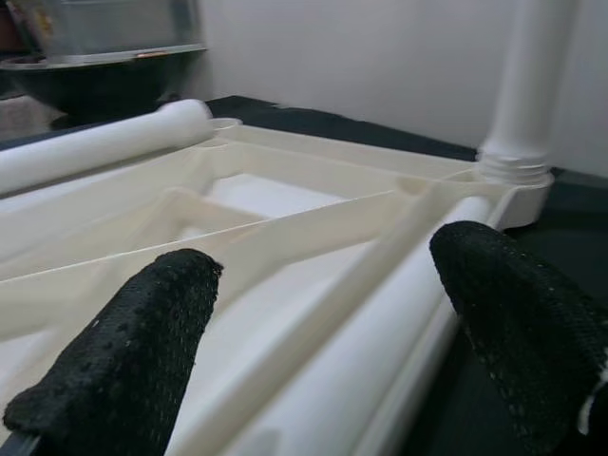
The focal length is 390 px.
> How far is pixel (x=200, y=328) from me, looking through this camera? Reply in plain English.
It's about 9.1cm away.
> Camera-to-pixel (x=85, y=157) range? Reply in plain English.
Around 31.7cm.
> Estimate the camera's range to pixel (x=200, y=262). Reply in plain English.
The depth is 9.3cm.
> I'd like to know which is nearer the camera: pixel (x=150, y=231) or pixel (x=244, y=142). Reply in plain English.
Pixel (x=150, y=231).
